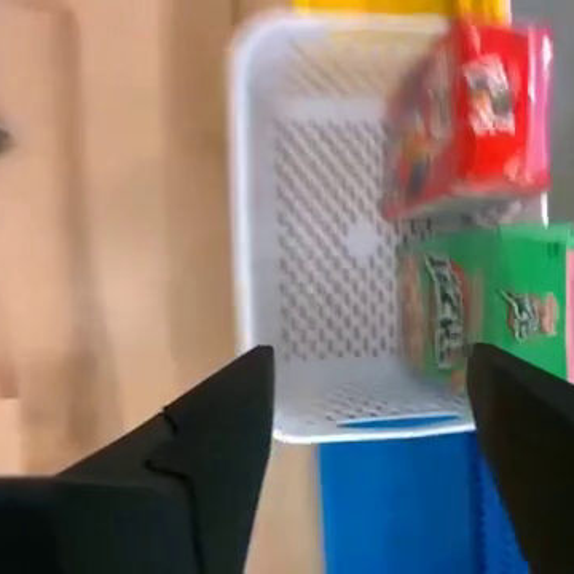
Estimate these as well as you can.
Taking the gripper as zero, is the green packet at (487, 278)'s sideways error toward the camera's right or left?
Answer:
Right
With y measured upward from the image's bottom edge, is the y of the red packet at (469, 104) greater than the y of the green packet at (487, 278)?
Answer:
Yes
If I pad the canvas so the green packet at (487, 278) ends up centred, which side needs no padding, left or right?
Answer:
Left
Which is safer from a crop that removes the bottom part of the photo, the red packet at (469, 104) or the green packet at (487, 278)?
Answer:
The red packet
